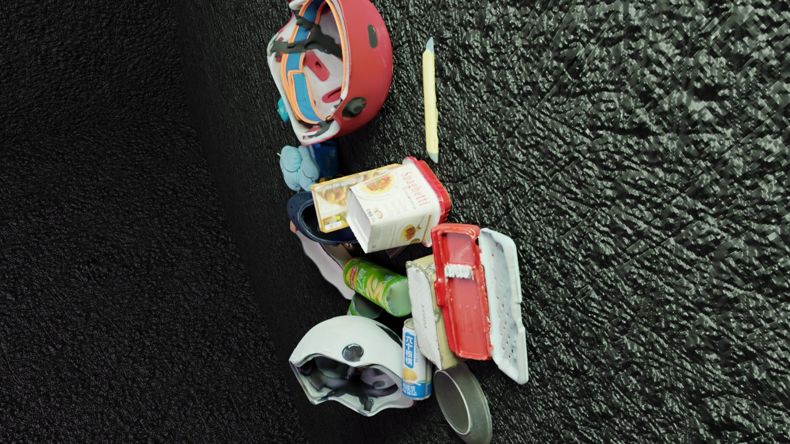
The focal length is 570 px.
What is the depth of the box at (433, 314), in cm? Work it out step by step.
Opposite edges: (414, 260), (447, 369)
True span across the view ≈ 17.7 cm
Span in pixels = √((447 - 414)² + (369 - 260)²) = 114 px
Distance from the camera = focal length × true span / span in pixels = 570 × 17.7 / 114 = 88.5 cm
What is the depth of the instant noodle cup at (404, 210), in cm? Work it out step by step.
Opposite edges: (346, 204), (451, 204)
True span across the view ≈ 15.4 cm
Span in pixels = 451 - 346 = 105 px
Distance from the camera = focal length × true span / span in pixels = 570 × 15.4 / 105 = 83.6 cm
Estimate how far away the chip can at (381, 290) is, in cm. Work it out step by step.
Opposite edges: (343, 267), (411, 310)
True span across the view ≈ 15.1 cm
Span in pixels = √((411 - 343)² + (310 - 267)²) = 80 px
Distance from the camera = focal length × true span / span in pixels = 570 × 15.1 / 80 = 107.6 cm
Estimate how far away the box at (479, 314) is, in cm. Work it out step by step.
Opposite edges: (495, 231), (510, 377)
True span across the view ≈ 19.7 cm
Span in pixels = √((510 - 495)² + (377 - 231)²) = 147 px
Distance from the camera = focal length × true span / span in pixels = 570 × 19.7 / 147 = 76.4 cm
